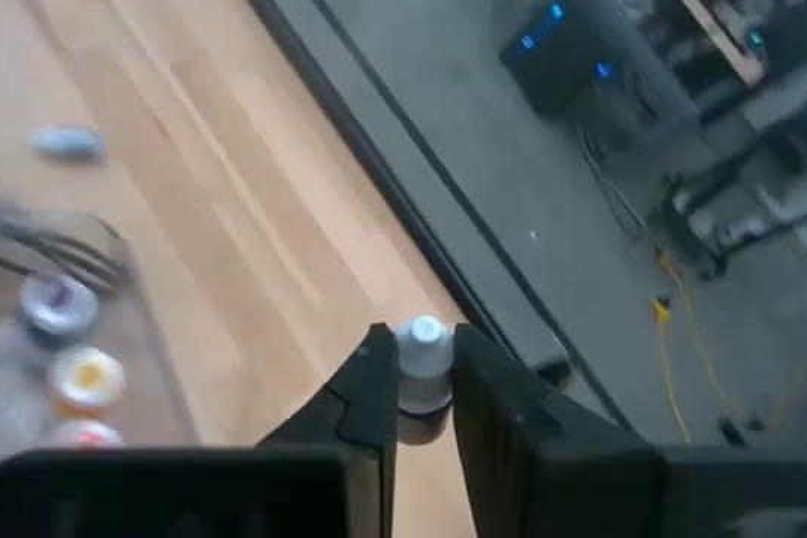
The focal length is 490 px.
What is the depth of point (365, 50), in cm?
212.7
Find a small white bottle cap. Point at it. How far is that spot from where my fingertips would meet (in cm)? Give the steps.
Where the fingertips would meet: at (429, 351), depth: about 10.9 cm
Small white bottle cap: at (423, 336), depth: about 10.2 cm
Forward = object depth - fingertip depth = 10.2 - 10.9 = -0.7 cm
Right of the fingertips: about -0.2 cm
Down from the fingertips: about -0.4 cm
Straight-line distance = sqrt(forward^2 + right^2 + down^2) = sqrt((-0.7)^2 + (-0.2)^2 + (-0.4)^2) = 0.8 cm
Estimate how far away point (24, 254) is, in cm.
34.2
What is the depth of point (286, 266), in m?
0.454
